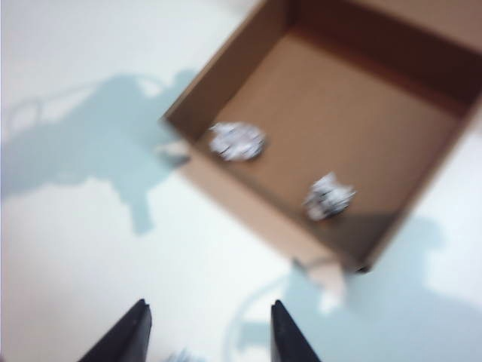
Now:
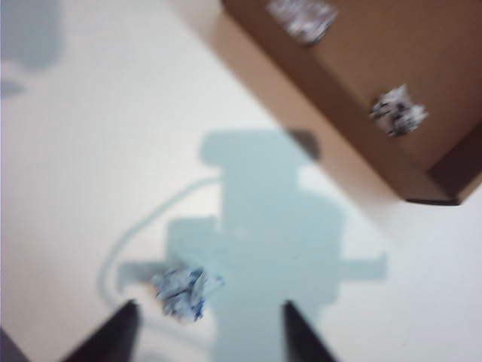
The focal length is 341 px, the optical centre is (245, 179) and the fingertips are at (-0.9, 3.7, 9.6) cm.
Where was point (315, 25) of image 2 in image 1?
[252, 144]
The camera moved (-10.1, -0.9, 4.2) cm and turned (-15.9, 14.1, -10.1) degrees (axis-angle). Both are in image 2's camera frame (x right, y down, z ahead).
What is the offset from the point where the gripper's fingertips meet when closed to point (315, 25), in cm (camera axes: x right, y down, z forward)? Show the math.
Same point in image 1: (252, 144)
Lens distortion: small
With the camera's turn undone = (252, 144) rotated by (15.9, -14.1, 10.1) degrees = (180, 35)
Shift in x = 180 - 315 = -135 px
Pixels from centre = 180 - 245 = -65 px
Depth = (focal length · move right - pixels from centre · move ahead) / shift = (341 · (-10.1) - (-65) · 4.2) / (-135) = (-3444.1 - (-273)) / (-135) = -3171.1 / (-135) = 23.5 cm
Right of the camera = (x - centre x) · depth / focal length = (315 - 245) · 23.5 / 341 = 4.8 cm
Down from the camera = (y - centre y) · depth / focal length = (25 - 179) · 23.5 / 341 = -10.6 cm
Offset = (right, down, depth) - fingertips = (4.8, -10.6, 23.5) - (-0.9, 3.7, 9.6) = (5.7, -14.3, 13.9) cm
Is that point where the fingertips would close? no
